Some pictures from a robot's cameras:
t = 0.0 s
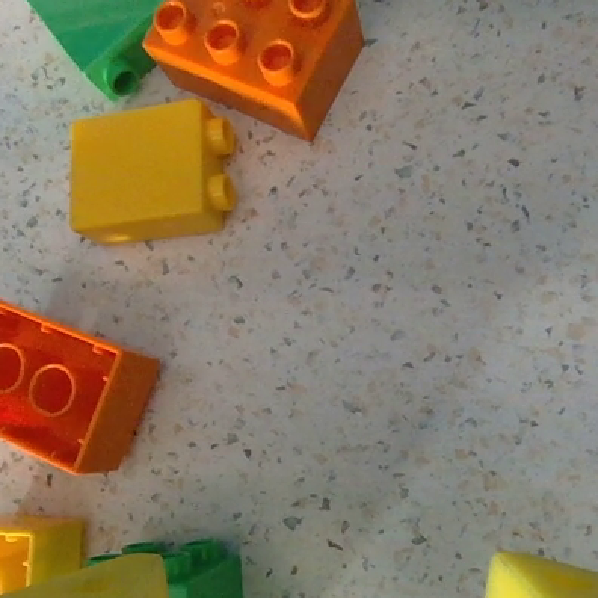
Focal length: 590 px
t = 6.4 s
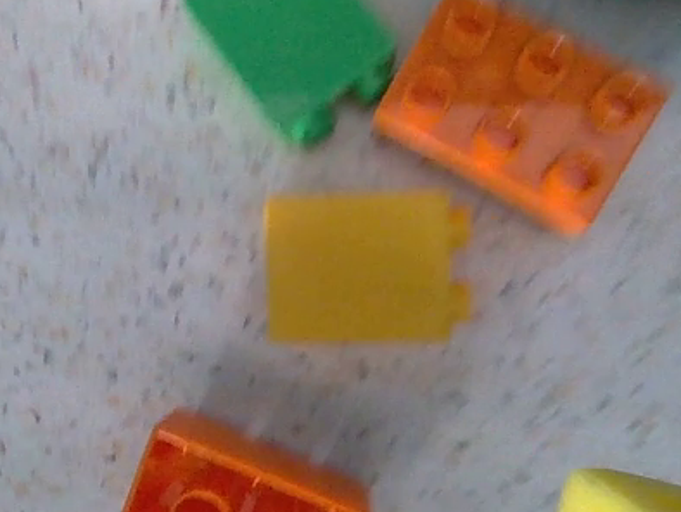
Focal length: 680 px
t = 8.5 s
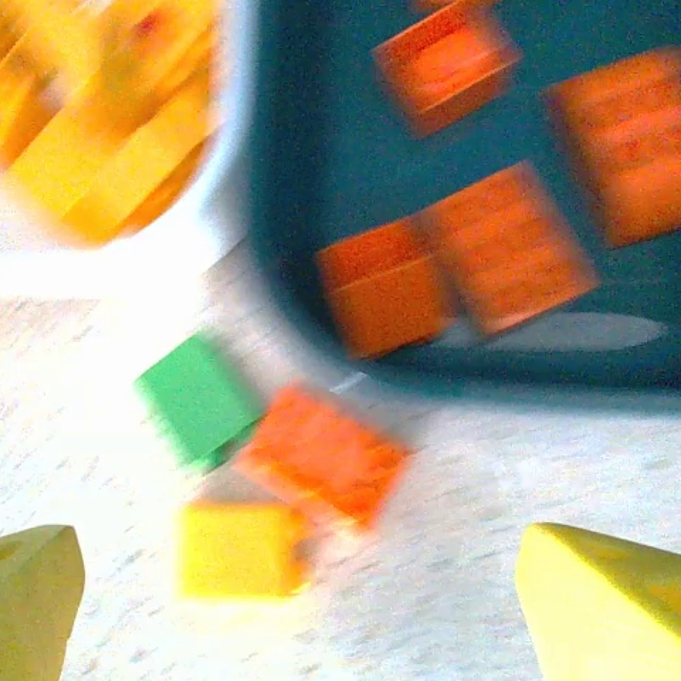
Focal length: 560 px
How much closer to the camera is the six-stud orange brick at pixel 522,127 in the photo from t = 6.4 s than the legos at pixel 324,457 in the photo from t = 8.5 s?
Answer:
4.7 cm
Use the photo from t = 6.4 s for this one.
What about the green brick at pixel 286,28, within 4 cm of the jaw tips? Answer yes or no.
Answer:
no
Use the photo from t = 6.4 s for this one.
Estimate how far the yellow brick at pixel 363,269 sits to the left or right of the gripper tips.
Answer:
2.3 cm to the right
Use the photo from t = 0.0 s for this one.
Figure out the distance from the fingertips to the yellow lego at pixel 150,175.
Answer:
about 11.2 cm
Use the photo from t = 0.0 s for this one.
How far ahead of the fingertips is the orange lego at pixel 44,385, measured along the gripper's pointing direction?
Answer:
about 6.2 cm
